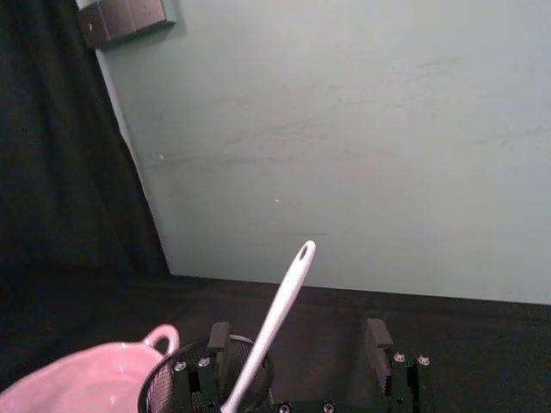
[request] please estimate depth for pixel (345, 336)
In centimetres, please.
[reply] Maybe 39.4 centimetres.
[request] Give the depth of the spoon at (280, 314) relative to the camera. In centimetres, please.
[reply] 23.2 centimetres.
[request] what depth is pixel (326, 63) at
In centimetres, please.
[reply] Its depth is about 67.2 centimetres.
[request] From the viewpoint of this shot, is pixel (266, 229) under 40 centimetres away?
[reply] no
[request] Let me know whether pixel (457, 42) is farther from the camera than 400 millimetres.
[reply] yes
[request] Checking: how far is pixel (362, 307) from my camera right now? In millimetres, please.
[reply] Its depth is about 431 millimetres.
